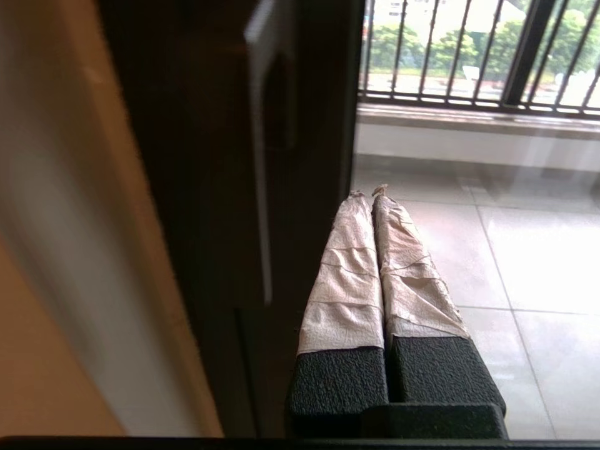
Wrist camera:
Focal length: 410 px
real distance the spot at pixel (x=599, y=349) to the spot at pixel (x=453, y=240):
23.1 inches.
the spot at pixel (x=565, y=350)-to-spot at pixel (x=527, y=237) depth gap:
13.2 inches.
point-to-point distance the spot at pixel (x=565, y=350)–the spot at pixel (x=527, y=237):
19.1 inches.
3D dist the spot at pixel (x=584, y=407) to the spot at pixel (x=582, y=400):
0.8 inches.
the spot at pixel (x=582, y=400) camera range:
42.0 inches.
sensor-to-spot at pixel (x=453, y=240) distance:
59.6 inches.
